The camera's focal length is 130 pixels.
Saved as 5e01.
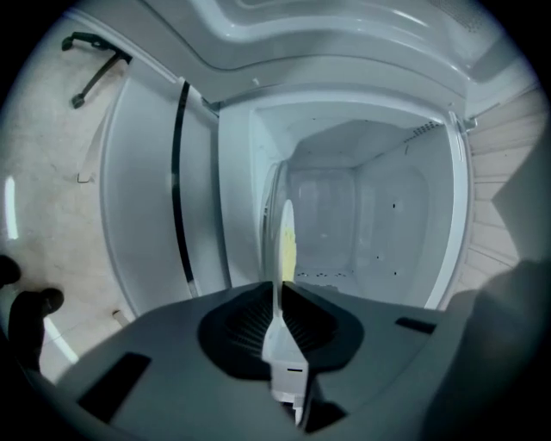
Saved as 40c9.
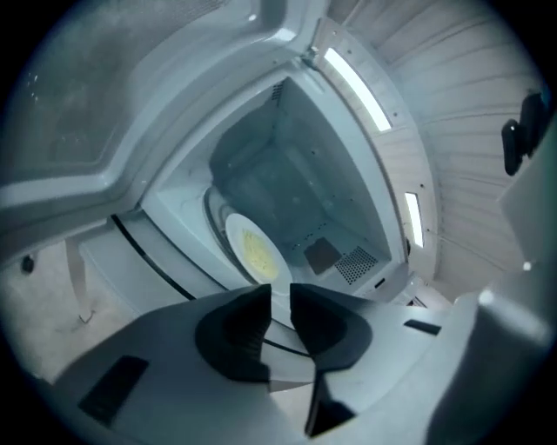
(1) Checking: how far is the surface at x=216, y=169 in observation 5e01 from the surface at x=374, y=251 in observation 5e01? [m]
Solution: About 0.275 meters.
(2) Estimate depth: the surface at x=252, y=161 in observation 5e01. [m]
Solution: About 0.099 meters.
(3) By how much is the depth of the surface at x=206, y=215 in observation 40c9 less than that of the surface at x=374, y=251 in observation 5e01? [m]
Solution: 0.037 meters.
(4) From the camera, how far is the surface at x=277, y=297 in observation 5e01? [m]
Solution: About 0.100 meters.
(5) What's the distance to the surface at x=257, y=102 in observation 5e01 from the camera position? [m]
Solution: About 0.083 meters.
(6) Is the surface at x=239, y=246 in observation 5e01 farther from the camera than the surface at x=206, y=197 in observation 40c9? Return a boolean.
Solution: False
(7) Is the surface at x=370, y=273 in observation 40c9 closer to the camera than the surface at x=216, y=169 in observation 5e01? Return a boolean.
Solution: False
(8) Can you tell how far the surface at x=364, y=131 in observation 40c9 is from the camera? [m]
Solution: About 0.100 meters.
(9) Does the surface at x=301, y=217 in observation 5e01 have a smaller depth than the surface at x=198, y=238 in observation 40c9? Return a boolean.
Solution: False
